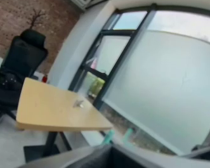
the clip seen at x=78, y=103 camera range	2.5 ft
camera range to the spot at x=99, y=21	6.3 ft
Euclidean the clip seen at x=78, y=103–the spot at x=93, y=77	4.3 ft
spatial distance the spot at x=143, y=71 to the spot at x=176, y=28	2.7 ft
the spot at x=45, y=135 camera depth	3.6 ft
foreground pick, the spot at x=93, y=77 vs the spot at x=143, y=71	the spot at x=143, y=71
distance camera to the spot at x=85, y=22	7.1 ft
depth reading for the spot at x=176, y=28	3.5 ft
